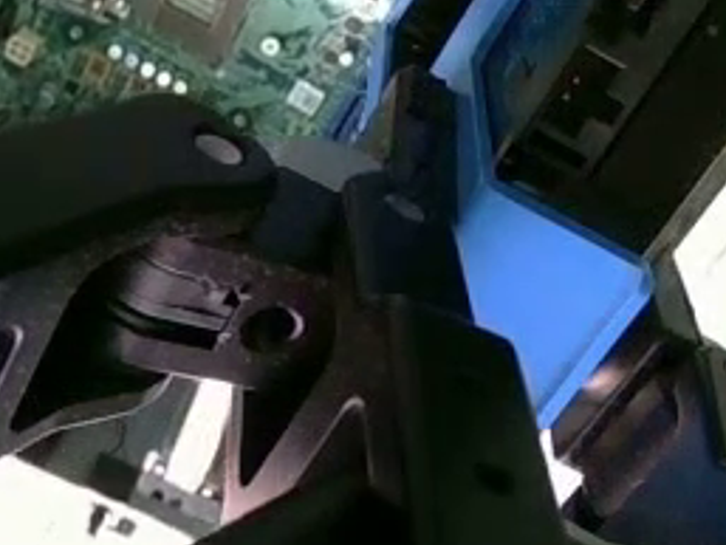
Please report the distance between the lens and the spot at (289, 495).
~3.3 inches
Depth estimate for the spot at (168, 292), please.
~4.3 inches
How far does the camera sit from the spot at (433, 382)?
~3.5 inches
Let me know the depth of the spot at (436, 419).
~3.4 inches
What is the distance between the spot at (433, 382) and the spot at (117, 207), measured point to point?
~1.2 inches
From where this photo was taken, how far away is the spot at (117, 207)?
~3.8 inches
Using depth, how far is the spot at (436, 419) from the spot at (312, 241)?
~1.4 inches
